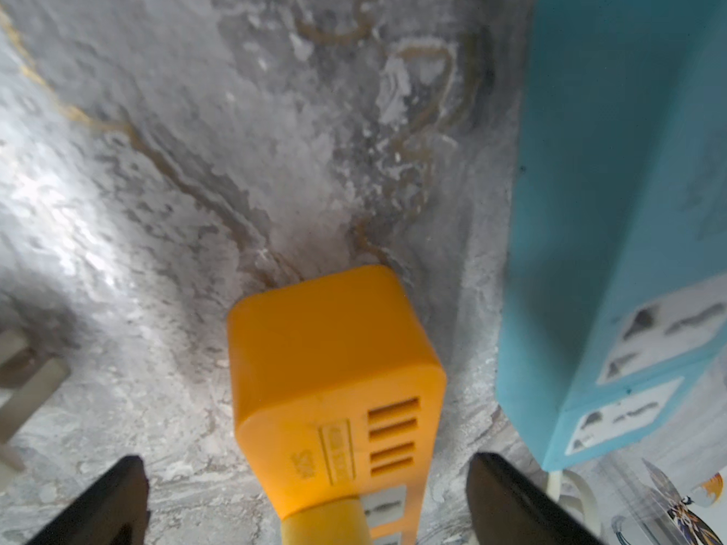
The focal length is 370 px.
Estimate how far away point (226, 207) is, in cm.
8.1
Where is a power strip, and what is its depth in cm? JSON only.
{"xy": [681, 123], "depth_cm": 5.4}
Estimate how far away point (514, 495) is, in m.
0.078
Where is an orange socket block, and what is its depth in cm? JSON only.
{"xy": [339, 380], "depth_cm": 7.5}
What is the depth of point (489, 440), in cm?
19.9
